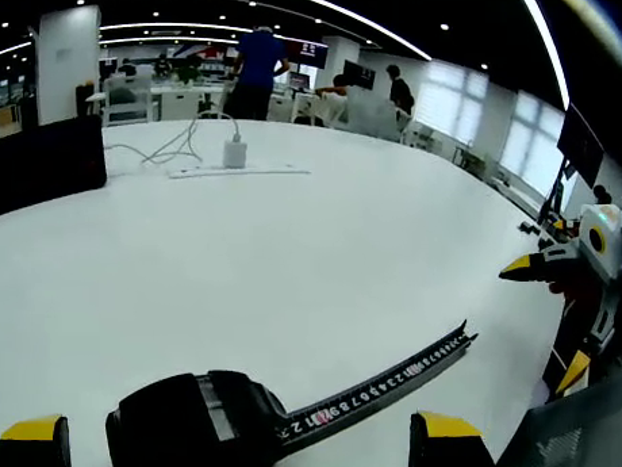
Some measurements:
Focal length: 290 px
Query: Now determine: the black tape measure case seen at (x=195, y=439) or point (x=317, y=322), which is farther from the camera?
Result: point (x=317, y=322)
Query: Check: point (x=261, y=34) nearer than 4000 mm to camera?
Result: yep
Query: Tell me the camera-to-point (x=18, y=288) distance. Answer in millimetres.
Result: 172 mm
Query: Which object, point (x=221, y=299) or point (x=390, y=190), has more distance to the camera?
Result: point (x=390, y=190)
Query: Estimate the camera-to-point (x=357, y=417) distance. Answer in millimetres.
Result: 175 mm
